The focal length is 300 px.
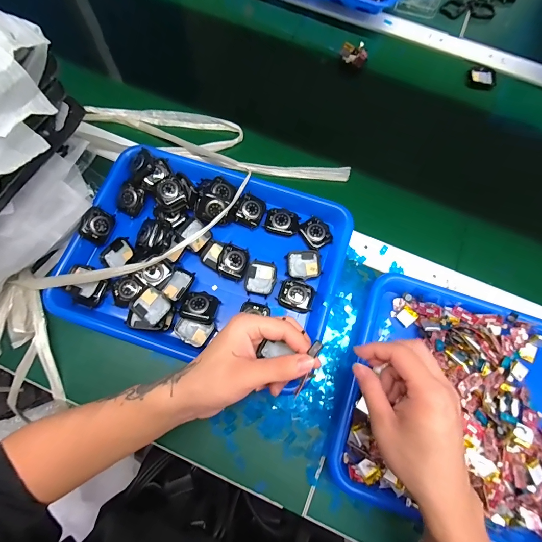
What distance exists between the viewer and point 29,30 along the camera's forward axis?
0.26 m

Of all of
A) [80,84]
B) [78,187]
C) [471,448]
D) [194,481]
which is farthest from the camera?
[80,84]

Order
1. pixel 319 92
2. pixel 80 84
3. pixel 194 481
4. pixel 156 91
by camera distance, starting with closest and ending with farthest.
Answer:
1. pixel 194 481
2. pixel 319 92
3. pixel 80 84
4. pixel 156 91

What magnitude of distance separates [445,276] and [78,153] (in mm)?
486

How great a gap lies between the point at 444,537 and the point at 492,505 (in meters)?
0.13

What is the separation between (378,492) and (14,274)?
0.49 meters

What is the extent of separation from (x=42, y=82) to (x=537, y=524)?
0.65 metres

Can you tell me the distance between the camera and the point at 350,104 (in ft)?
1.84

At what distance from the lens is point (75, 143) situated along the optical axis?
0.36 meters

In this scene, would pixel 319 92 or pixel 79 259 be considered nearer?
pixel 79 259

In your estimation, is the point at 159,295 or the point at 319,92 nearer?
the point at 159,295

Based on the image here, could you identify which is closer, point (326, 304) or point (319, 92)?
point (326, 304)

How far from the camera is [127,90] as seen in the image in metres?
1.03

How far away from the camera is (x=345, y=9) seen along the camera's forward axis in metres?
0.54

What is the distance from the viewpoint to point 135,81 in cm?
102.3

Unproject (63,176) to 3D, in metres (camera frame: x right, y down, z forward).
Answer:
(-0.235, -0.107, 0.346)

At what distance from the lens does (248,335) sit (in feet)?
0.89

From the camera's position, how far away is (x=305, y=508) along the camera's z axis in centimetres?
33.1

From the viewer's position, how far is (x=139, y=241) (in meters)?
0.39

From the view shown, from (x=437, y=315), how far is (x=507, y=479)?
0.17 meters

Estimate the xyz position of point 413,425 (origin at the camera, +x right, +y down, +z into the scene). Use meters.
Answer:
(0.111, 0.121, 0.239)

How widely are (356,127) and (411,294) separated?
36.6 cm

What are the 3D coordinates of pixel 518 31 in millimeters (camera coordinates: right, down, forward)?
(460, -444, 566)
